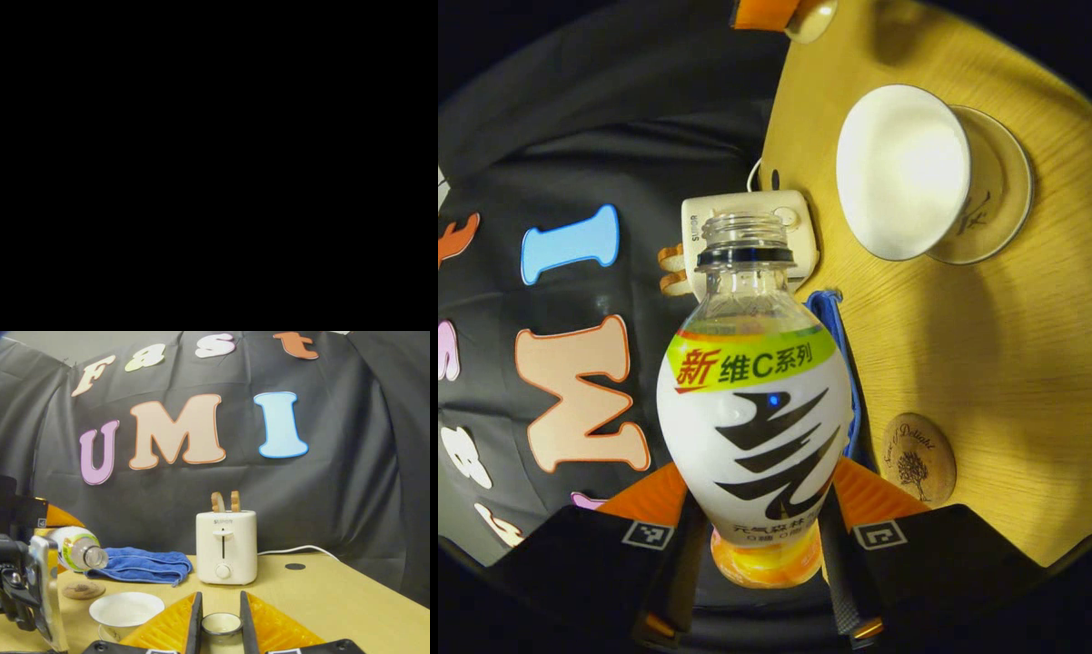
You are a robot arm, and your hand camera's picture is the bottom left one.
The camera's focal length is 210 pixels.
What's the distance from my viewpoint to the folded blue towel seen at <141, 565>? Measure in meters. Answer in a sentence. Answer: In camera coordinates, the folded blue towel seen at <141, 565> has a depth of 0.460 meters.
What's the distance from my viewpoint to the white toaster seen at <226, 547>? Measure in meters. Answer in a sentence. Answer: In camera coordinates, the white toaster seen at <226, 547> has a depth of 0.412 meters.
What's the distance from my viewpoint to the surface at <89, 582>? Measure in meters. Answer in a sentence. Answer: In camera coordinates, the surface at <89, 582> has a depth of 0.374 meters.
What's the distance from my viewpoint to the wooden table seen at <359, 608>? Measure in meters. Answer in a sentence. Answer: In camera coordinates, the wooden table seen at <359, 608> has a depth of 0.226 meters.
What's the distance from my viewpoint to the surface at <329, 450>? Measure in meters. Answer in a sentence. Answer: In camera coordinates, the surface at <329, 450> has a depth of 0.618 meters.
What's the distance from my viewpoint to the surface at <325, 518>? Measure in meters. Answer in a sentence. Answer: In camera coordinates, the surface at <325, 518> has a depth of 0.617 meters.
